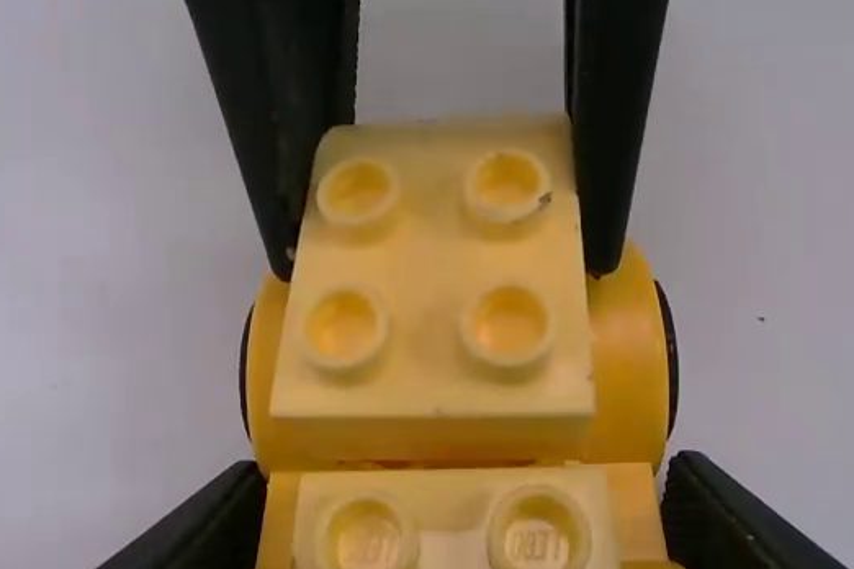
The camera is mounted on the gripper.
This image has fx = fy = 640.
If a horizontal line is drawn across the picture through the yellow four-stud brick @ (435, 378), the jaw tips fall below it.
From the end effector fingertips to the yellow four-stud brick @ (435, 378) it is 3.5 centimetres.
